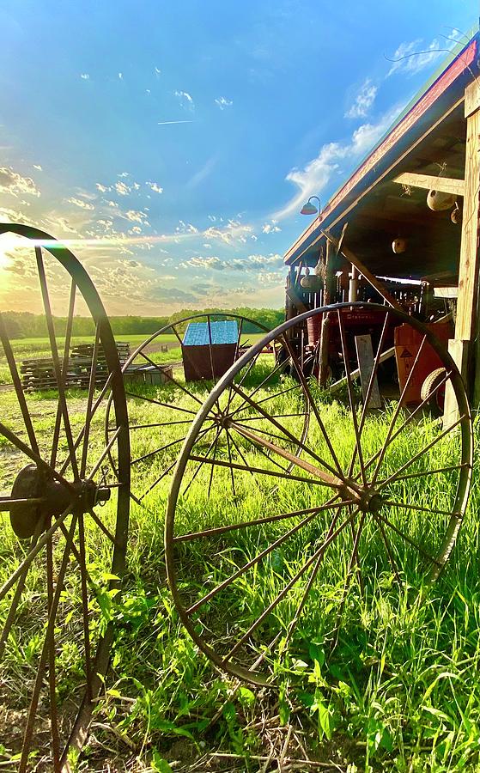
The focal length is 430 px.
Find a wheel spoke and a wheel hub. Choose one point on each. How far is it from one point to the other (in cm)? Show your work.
Wheel spoke: pixel (56, 358), depth ≈ 117.2 cm
Wheel hub: pixel (48, 499), depth ≈ 113.6 cm
Gap across the image ≈ 37.2 cm
Depth gap = 117.2 - 113.6 = 3.6 cm
Total distance = √(gap across the image² + depth gap²) = √(37.2² + 3.6²) = 37.4 cm
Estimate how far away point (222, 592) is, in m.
1.528
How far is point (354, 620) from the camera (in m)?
1.310
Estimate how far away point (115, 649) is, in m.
1.345
